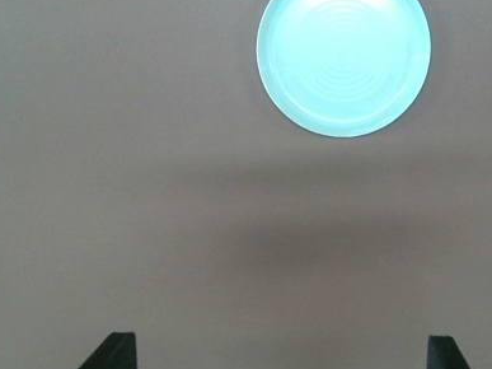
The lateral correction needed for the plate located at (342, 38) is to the right.
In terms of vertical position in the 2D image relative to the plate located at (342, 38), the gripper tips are further down.
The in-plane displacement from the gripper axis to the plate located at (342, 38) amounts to 1.6 inches to the right and 6.2 inches up.
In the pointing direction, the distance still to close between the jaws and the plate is 14.9 inches.
